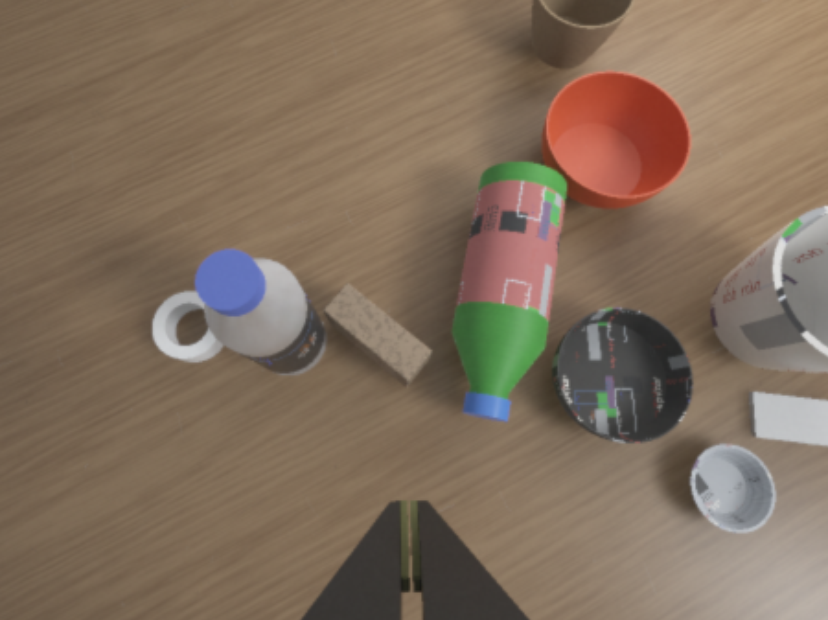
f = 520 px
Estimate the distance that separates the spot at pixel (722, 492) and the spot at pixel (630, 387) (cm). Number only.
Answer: 9.1
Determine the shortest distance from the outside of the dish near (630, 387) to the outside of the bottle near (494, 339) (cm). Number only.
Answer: 1.1
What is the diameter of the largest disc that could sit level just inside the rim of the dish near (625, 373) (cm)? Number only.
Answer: 9.0
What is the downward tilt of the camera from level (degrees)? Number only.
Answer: 76
